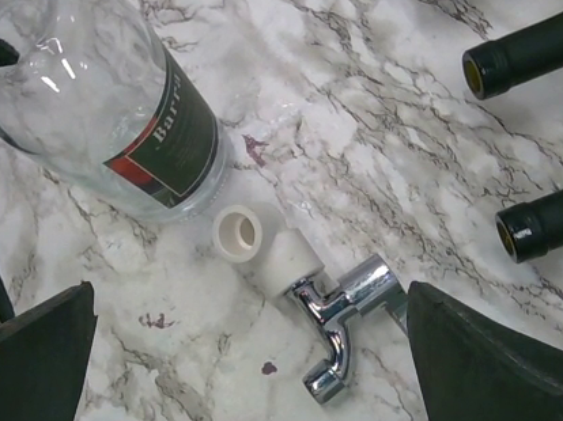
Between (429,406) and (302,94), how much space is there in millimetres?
279

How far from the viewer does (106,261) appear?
0.370 m

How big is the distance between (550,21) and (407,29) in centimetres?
10.1

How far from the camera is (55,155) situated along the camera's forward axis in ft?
0.826

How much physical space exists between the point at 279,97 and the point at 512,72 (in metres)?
0.153

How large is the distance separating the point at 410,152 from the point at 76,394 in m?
0.265

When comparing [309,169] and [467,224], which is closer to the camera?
[467,224]

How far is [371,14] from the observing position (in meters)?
0.381

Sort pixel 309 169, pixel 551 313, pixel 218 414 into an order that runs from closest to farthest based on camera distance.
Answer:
pixel 551 313 < pixel 218 414 < pixel 309 169

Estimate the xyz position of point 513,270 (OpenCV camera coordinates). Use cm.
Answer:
(13.5, 3.5, 31.1)

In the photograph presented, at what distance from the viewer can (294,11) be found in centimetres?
39.6

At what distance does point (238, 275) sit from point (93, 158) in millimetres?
129

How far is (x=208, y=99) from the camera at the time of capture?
39.0 centimetres

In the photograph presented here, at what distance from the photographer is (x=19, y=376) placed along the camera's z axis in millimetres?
103

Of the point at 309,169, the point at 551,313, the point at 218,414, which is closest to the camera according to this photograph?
the point at 551,313

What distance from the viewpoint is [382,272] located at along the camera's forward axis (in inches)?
11.81

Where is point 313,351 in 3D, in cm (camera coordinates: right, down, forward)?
(1.9, 8.6, 32.2)

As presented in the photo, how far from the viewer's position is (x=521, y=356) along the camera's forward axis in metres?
0.090

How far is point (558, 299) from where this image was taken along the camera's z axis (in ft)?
0.987

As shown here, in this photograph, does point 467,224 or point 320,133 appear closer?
point 467,224

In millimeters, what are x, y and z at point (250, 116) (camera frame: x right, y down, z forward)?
(-22, -66, 379)

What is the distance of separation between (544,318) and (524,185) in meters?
0.080

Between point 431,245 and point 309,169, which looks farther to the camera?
point 309,169
